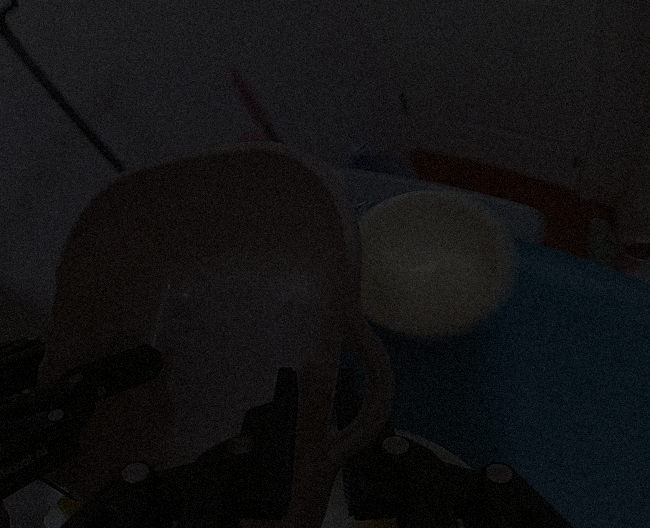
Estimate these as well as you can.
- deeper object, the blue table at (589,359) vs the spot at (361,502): blue table at (589,359)
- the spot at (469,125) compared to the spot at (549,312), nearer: spot at (549,312)
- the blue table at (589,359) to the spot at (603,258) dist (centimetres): 95.3
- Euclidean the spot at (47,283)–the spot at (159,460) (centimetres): 58.5
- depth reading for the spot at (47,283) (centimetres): 49.8
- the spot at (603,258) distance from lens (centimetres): 81.6
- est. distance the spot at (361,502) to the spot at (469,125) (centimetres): 130.7
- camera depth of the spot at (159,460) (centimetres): 13.5
